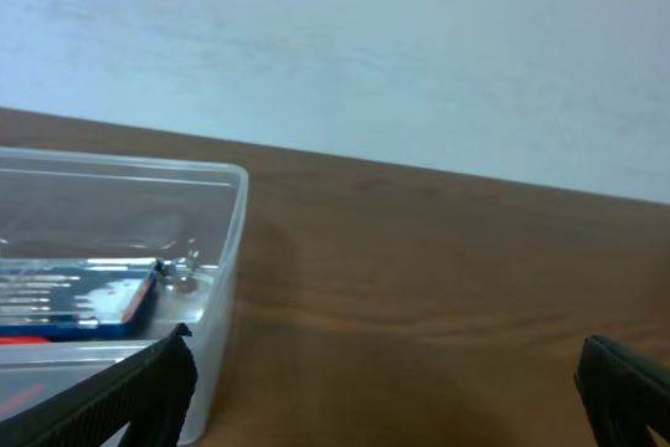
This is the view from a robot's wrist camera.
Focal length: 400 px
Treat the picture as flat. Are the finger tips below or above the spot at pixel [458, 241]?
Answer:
below
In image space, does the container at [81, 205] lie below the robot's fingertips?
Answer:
no
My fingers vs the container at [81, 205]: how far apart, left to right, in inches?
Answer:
left 9.6
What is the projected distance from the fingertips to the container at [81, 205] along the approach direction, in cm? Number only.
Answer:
22.2
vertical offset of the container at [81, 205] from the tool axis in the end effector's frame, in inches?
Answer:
down 2.0
